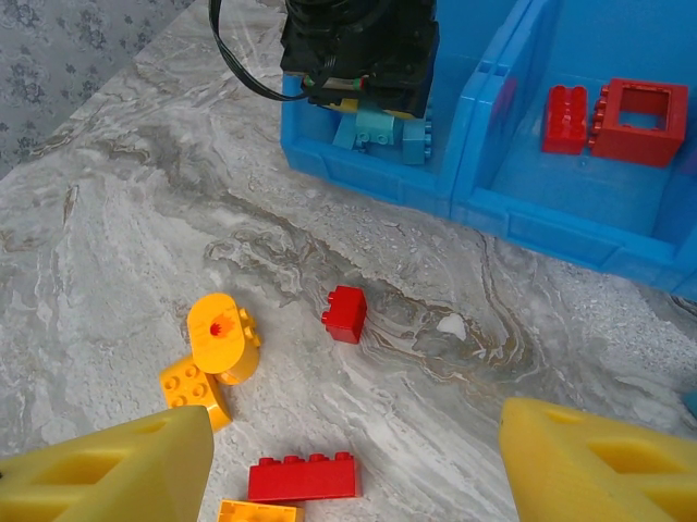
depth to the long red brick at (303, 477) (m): 0.247
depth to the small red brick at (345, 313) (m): 0.295
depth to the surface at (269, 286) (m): 0.353
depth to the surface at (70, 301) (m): 0.377
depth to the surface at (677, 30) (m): 0.344
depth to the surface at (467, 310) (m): 0.316
